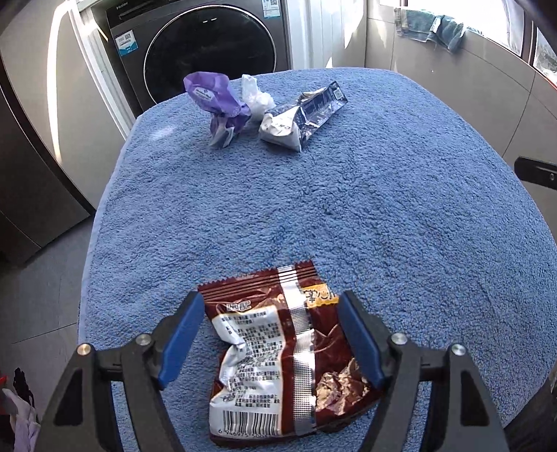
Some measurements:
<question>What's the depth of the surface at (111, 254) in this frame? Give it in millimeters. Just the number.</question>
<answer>173</answer>
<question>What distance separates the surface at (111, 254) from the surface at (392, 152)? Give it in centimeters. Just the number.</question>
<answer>31</answer>
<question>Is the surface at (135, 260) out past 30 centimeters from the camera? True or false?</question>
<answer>False.</answer>
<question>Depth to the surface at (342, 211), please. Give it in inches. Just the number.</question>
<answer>7</answer>
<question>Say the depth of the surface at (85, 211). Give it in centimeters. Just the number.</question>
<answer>80</answer>
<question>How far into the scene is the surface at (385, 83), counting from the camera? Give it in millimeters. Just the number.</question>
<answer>338</answer>
